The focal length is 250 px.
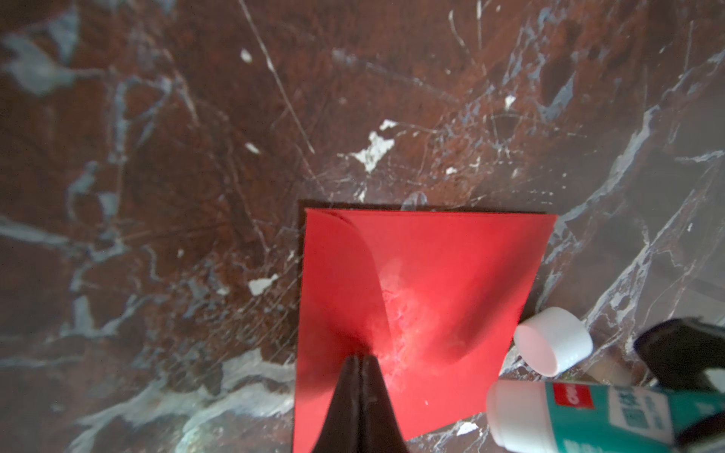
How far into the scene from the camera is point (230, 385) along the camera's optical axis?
82 millimetres

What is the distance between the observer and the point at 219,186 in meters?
0.063

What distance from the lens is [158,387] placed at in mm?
74

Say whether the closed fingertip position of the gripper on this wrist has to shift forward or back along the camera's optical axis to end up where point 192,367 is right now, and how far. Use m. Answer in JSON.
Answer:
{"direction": "back", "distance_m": 0.020}

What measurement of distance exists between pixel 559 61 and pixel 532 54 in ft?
0.046

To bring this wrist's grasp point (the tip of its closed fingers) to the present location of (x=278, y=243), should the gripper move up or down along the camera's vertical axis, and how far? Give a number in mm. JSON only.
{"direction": "up", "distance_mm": 46}

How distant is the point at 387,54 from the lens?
68 mm

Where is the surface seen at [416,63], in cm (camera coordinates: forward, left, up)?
(7.2, -1.6, 4.3)

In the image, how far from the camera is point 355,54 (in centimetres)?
6.5

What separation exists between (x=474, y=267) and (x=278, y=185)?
82 millimetres

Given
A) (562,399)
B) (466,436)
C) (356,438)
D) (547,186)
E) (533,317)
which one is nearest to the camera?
(356,438)

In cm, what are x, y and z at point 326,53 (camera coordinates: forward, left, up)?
(6.3, 0.9, 4.0)

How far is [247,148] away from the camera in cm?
6.3

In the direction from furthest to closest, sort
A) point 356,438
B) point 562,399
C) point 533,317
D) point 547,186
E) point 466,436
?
1. point 466,436
2. point 533,317
3. point 547,186
4. point 562,399
5. point 356,438

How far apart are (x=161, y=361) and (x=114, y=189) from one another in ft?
0.152

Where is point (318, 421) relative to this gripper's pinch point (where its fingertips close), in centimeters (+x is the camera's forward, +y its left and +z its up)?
(0.5, 1.7, -2.2)

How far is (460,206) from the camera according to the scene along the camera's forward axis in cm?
9.4

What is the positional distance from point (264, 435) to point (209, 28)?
0.119 metres

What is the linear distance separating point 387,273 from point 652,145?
0.152 metres

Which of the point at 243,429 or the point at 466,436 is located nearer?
the point at 243,429

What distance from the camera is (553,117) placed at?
9.7cm

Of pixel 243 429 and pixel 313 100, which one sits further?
pixel 243 429

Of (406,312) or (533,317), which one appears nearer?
(406,312)

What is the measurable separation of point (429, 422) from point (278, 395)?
8.3 centimetres

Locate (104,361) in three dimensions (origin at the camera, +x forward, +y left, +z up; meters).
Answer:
(0.066, 0.067, -0.033)

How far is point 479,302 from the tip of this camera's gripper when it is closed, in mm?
58

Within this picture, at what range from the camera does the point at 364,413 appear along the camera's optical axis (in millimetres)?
68
